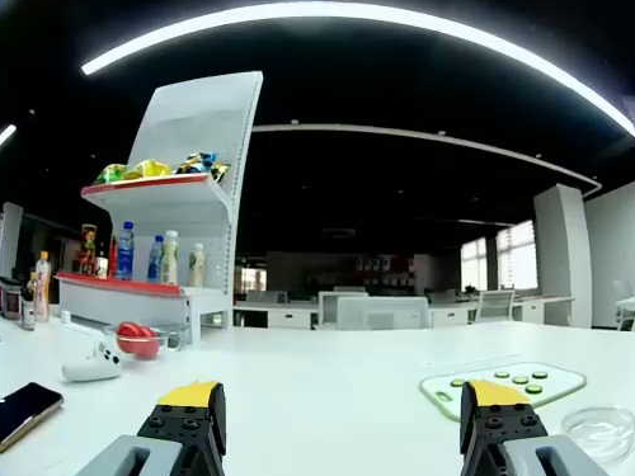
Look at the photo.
the white shelf at (x=174, y=218) / the spot at pixel (x=263, y=323) distance (metres): 1.95
Distance (the white table at (x=333, y=390), the pale green board at (x=554, y=381)) (metres): 0.39
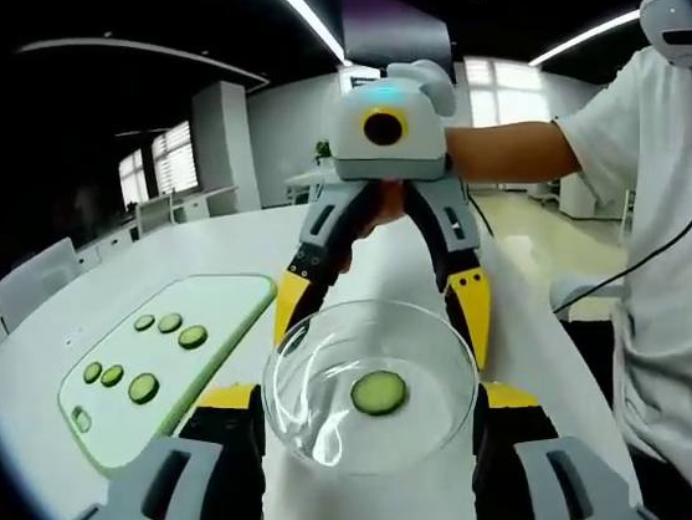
the spot at pixel (x=300, y=377) / the white table at (x=185, y=273) distance (metres): 0.35
Distance (the spot at pixel (x=567, y=185), the spot at pixel (x=401, y=403)) (metres): 3.79
